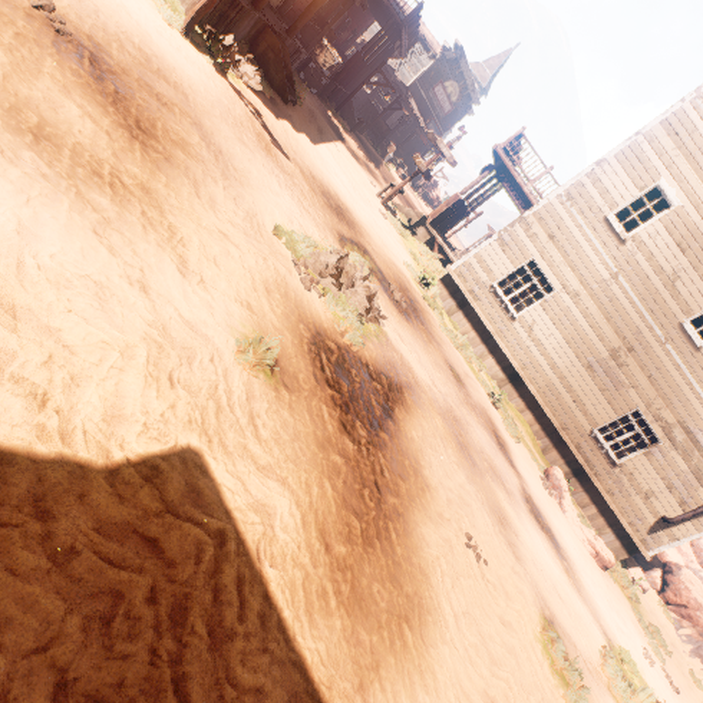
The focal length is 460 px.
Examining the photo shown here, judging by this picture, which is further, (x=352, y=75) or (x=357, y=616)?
(x=352, y=75)

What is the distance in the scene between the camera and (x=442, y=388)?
10.1m

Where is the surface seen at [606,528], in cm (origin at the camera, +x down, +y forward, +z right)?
(628, 1619, 895)

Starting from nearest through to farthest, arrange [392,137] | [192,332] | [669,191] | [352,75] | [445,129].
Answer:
[192,332]
[669,191]
[352,75]
[392,137]
[445,129]

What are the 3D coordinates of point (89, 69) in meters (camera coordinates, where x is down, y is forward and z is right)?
(-3.14, 5.23, -2.94)

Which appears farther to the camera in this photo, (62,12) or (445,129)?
(445,129)

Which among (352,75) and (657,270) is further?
(352,75)

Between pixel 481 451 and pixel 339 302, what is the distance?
485cm

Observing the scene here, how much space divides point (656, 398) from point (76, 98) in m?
16.8

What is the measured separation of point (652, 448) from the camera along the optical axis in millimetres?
15290

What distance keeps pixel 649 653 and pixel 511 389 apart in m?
8.29

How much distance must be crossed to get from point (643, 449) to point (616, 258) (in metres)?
6.32

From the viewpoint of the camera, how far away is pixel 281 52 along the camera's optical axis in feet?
48.4

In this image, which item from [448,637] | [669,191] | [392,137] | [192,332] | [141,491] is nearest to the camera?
[141,491]

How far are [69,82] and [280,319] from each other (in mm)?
3163

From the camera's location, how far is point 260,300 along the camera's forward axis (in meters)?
5.21

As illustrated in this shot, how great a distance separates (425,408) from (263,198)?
4406 millimetres

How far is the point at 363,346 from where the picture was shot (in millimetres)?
7139

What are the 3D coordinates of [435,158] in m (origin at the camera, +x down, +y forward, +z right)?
(-7.45, 18.51, 3.23)

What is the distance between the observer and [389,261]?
13.5 m

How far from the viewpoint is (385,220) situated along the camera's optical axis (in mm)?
17614

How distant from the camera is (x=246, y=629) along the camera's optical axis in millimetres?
2566

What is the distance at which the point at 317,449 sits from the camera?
435cm
